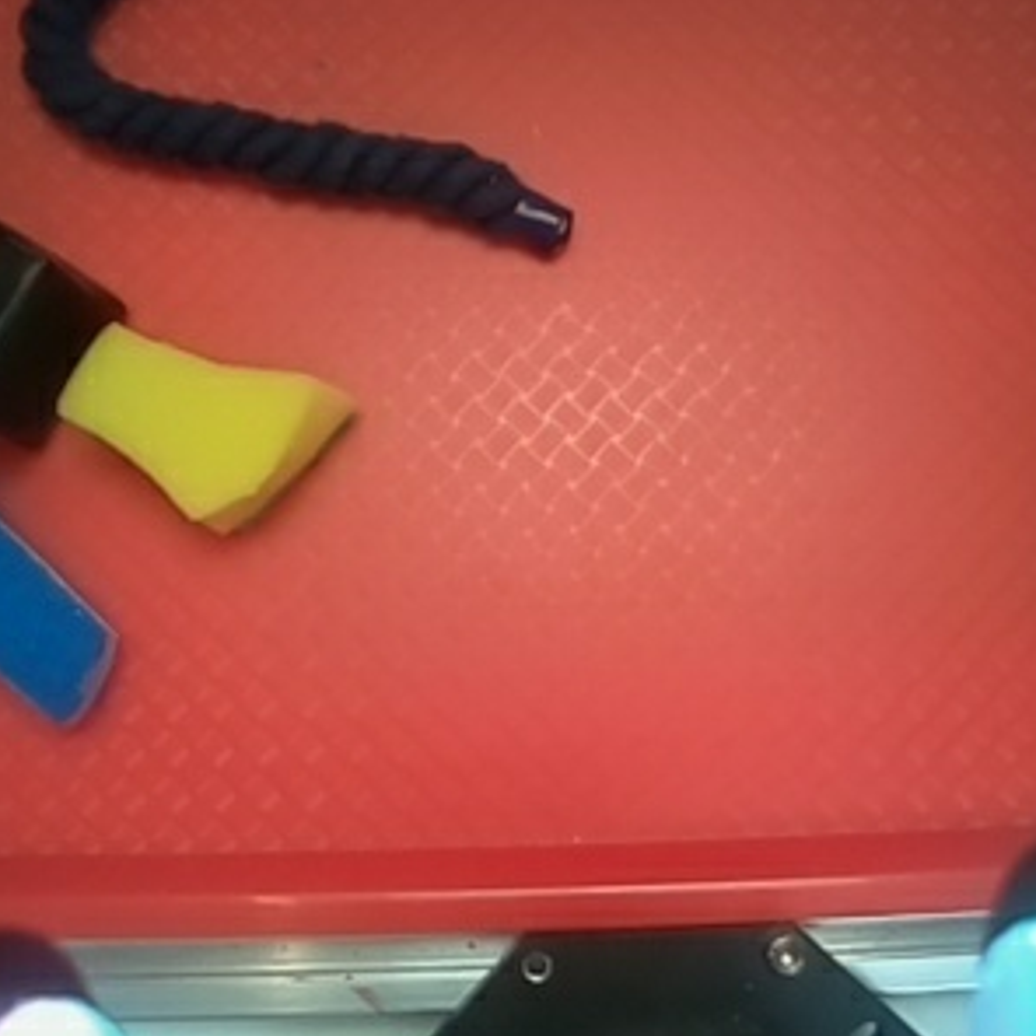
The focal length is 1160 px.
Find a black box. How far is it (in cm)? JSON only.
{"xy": [1, 327], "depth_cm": 26.0}
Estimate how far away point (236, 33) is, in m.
0.310
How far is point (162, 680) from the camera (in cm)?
29.4
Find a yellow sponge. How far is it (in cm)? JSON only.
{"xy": [208, 421], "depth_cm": 27.3}
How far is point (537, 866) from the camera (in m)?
0.285
